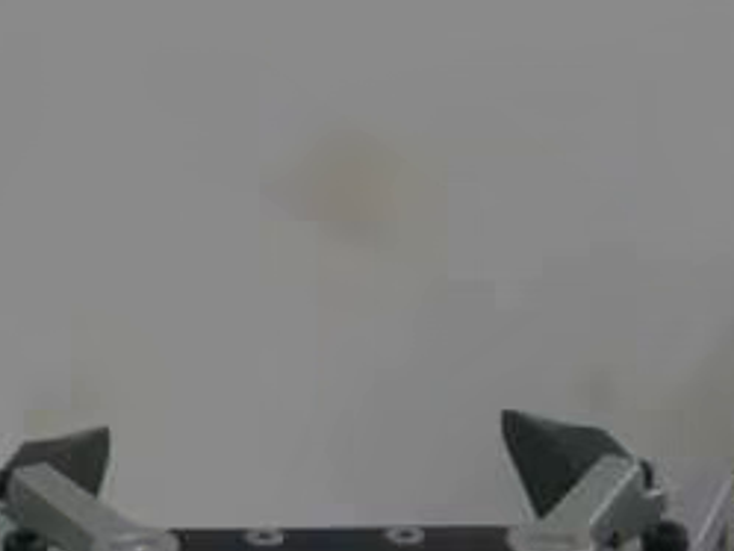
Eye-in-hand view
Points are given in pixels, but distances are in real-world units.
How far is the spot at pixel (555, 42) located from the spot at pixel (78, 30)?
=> Just about 12.8 inches.
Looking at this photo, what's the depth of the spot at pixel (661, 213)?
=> I'd estimate 27.9 inches.
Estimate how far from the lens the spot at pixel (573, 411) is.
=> Approximately 27.9 inches.
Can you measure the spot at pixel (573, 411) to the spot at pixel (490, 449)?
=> About 2.6 inches.
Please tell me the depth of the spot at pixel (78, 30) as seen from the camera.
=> Close to 23.7 inches.
